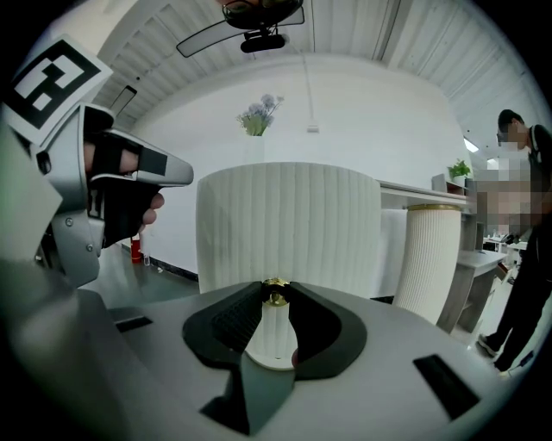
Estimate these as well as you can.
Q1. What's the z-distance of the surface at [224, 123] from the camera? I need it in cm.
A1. around 100.4 cm

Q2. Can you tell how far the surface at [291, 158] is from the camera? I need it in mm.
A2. around 888 mm

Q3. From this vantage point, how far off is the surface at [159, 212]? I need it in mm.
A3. around 1148 mm

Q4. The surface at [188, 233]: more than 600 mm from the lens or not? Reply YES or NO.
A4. YES

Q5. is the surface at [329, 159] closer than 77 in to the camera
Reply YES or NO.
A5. YES

